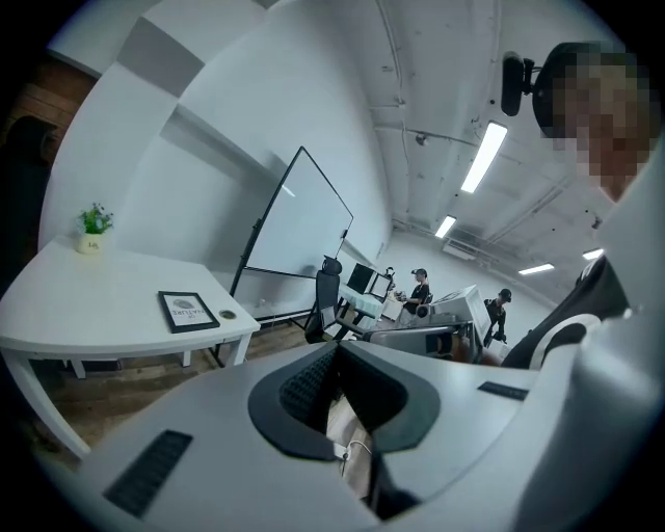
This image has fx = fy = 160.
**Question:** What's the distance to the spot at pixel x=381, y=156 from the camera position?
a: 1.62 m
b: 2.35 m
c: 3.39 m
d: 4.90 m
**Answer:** b

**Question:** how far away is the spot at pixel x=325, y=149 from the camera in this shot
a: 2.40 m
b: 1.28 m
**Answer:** b

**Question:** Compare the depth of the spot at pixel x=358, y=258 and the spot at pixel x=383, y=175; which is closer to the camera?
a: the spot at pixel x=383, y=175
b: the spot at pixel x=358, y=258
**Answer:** a

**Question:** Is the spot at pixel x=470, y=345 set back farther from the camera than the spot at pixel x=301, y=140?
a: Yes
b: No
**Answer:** b

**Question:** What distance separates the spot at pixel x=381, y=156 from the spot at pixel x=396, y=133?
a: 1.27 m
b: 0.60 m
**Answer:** b

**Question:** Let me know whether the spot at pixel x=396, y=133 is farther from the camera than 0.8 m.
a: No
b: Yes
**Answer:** b

